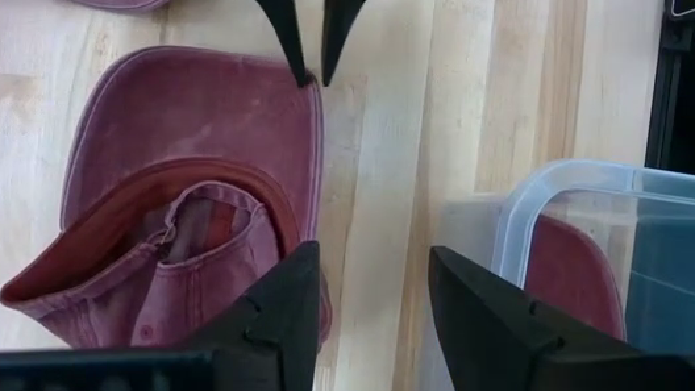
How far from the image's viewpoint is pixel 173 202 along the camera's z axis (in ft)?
0.924

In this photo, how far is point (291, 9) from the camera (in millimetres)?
216

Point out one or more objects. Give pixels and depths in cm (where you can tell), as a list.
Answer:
- clear bin [602,263]
- table [371,145]: 31.6 cm

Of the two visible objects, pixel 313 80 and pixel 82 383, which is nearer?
pixel 82 383

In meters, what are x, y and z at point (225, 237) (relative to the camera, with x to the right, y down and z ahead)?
(-0.084, 0.029, 0.292)

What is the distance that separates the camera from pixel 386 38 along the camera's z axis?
0.314 m

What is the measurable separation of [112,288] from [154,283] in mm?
25

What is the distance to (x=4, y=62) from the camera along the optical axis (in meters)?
0.273

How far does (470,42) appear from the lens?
1.066 feet

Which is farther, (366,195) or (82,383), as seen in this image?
(366,195)

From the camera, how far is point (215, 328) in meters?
0.063

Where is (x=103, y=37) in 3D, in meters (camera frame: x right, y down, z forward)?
(-0.166, -0.107, 0.282)

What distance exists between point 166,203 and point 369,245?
145mm

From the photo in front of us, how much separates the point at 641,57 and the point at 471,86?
0.501 feet

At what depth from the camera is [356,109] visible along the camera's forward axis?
31.3 cm

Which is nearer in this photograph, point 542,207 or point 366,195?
point 542,207

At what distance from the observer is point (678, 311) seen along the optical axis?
309mm

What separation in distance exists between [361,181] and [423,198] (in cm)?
4.9
